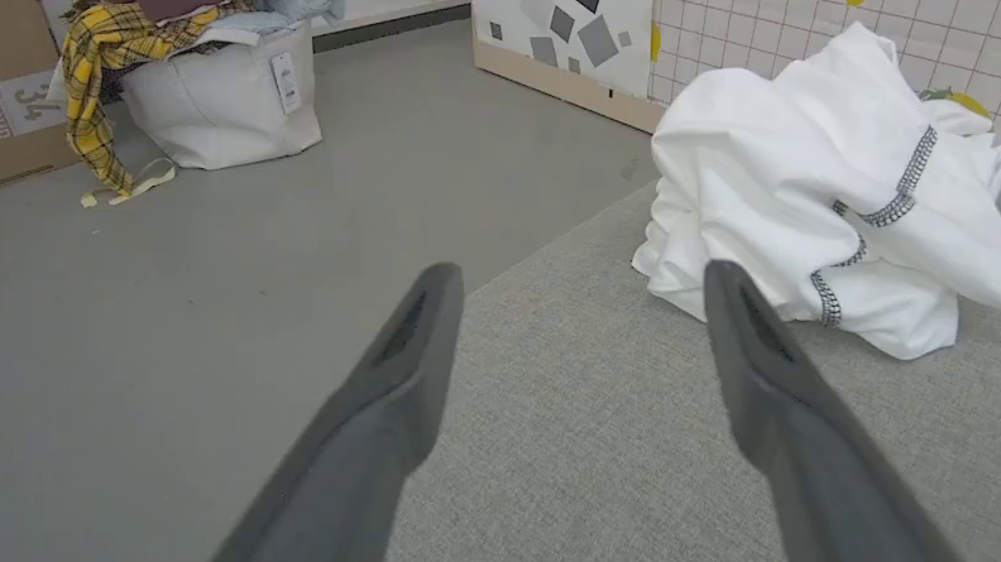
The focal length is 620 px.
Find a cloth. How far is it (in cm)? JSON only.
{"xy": [832, 179], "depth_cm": 27.3}
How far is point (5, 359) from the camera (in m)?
0.811
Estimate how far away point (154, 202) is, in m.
1.136
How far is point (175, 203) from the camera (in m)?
1.136
